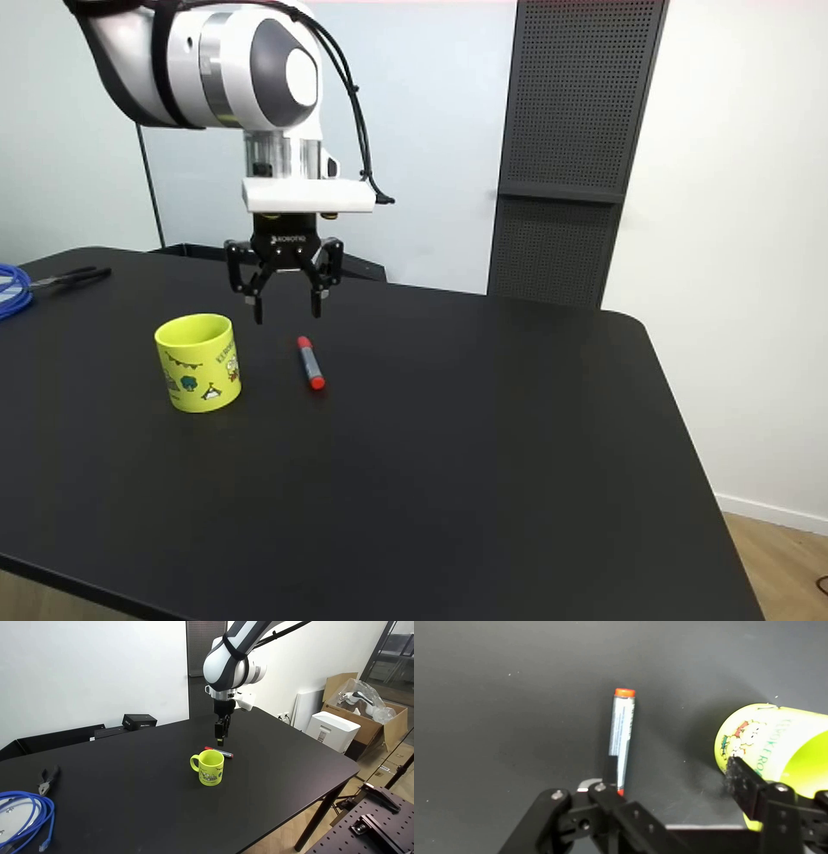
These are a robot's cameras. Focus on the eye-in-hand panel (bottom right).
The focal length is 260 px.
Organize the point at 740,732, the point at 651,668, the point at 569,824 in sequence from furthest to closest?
the point at 651,668 > the point at 740,732 > the point at 569,824

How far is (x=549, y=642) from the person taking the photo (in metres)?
0.227

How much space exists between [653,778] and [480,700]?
7.01 inches

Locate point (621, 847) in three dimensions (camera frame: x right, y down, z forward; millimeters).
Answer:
(0, 42, 101)

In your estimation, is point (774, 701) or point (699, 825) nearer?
point (774, 701)

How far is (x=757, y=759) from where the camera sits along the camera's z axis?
7.00 inches

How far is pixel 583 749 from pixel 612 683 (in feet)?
0.226

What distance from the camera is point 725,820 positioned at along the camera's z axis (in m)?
0.286

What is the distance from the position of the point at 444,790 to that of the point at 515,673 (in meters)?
0.136

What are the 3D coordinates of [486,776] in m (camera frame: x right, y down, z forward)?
(-0.131, 0.038, 0.256)

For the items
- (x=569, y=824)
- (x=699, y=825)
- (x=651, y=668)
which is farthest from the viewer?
(x=699, y=825)

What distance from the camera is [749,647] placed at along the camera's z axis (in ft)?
0.781

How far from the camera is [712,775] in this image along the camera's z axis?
0.270 meters

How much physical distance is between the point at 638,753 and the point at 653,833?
17.6cm

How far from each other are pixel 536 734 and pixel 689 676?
153mm

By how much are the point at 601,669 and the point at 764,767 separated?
15.2cm

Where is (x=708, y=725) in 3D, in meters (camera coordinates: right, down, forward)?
(0.086, -0.012, 0.255)

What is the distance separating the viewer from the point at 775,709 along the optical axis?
21.0 cm

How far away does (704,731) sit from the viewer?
25.7 centimetres

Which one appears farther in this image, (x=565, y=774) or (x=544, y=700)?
(x=565, y=774)

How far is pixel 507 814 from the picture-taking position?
26.8 centimetres

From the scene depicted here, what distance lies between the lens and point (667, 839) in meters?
0.079

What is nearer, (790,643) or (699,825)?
(790,643)
